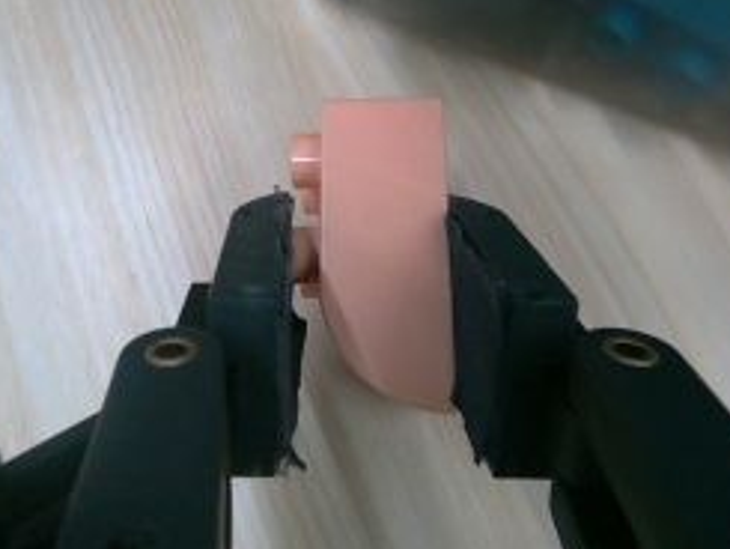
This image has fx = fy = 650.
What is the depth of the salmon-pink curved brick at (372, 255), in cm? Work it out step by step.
Real size ~ 1.8 cm
Endpoints: (319, 258), (444, 252)
Size in the image = sqrt((444 - 319)**2 + (258 - 252)**2) = 125 px
Depth = focal length * real size / size in the image = 650 * 1.8 / 125 = 9.4 cm
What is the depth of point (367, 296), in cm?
9.5
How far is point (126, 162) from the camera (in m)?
0.142
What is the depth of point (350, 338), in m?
0.095
